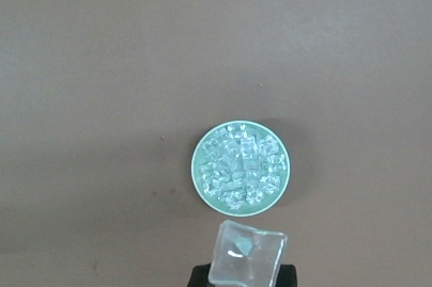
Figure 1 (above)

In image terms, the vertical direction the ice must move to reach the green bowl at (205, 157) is up.
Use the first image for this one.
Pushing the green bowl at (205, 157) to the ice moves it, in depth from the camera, closer
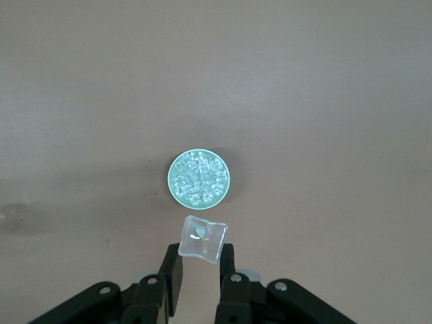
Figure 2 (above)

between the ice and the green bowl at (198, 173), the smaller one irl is the ice.
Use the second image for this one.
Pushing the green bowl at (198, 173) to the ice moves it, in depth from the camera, closer
